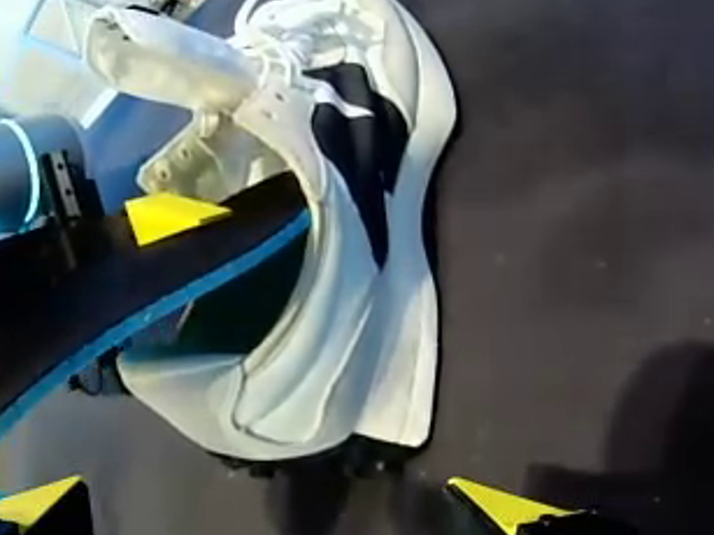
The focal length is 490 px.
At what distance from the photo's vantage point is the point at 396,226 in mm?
213

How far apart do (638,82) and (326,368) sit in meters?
0.18

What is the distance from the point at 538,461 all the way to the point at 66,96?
405.5 centimetres

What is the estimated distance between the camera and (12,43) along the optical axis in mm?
2589

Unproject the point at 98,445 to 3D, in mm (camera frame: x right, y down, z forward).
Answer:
(-248, 174, 409)

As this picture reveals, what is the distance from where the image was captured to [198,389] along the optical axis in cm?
14.8

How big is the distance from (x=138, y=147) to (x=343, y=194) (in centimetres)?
44.8

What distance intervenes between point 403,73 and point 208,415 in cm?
17.5

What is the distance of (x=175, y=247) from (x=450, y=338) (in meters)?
0.12

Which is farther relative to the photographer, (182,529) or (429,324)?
(182,529)

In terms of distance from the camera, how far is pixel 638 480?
142 mm

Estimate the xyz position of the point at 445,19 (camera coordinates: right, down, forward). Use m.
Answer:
(0.057, -0.145, 0.262)

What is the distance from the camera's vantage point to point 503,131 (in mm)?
221

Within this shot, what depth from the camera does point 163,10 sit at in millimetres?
2992

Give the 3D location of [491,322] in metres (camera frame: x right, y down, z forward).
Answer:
(0.057, 0.022, 0.201)

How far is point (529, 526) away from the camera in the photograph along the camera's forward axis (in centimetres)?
7.2

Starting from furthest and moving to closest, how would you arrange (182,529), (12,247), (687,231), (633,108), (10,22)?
(10,22) > (182,529) > (12,247) > (633,108) > (687,231)

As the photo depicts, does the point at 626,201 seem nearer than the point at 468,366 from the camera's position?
Yes

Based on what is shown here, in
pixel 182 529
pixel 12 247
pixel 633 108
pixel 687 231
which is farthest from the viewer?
pixel 182 529

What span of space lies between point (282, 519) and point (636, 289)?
207 mm

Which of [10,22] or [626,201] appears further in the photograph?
[10,22]

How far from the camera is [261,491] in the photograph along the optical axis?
0.26 m

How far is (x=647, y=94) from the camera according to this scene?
176 mm
